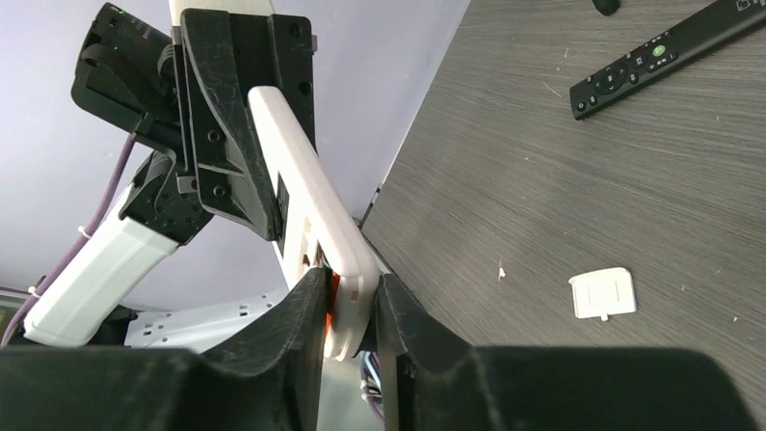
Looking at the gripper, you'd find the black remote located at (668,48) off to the right in this shot.
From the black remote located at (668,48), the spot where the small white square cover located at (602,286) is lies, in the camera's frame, 5.2 cm to the left, 19.5 cm down and 0.5 cm forward.
